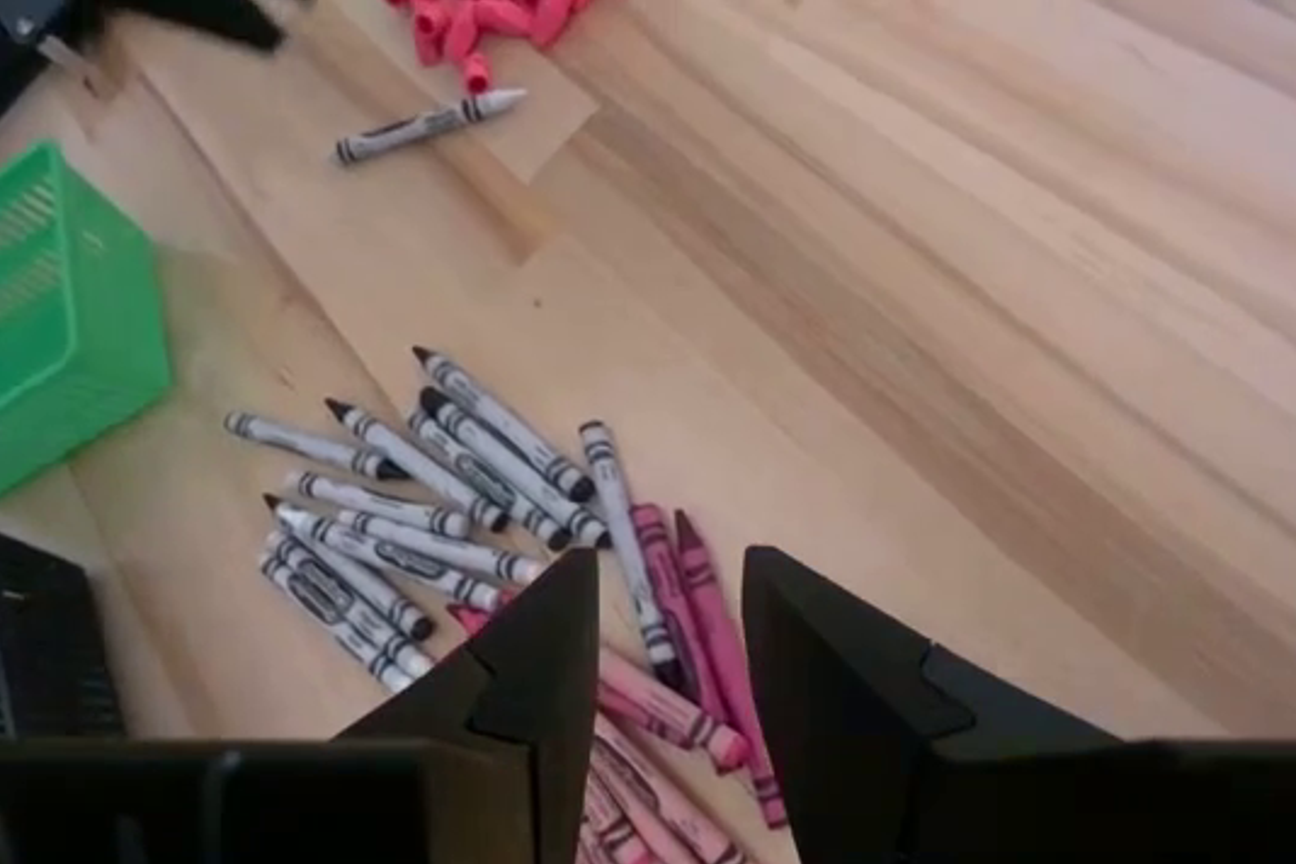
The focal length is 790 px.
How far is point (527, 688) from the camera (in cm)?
6.6
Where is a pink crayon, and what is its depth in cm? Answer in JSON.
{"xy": [688, 819], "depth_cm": 21.7}
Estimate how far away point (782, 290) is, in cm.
25.5
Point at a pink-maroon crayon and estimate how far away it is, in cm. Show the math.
Location: (702, 590)
Endpoints: (678, 510), (783, 826)
Span in the image = √((783 − 678)² + (826 − 510)²) = 333 px
Physical span ≈ 9.2 cm
Distance from the camera = focal length × physical span / span in the image = 790 × 9.2 / 333 = 21.8 cm
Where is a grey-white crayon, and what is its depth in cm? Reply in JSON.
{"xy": [445, 372], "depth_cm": 28.5}
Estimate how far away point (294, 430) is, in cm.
30.3
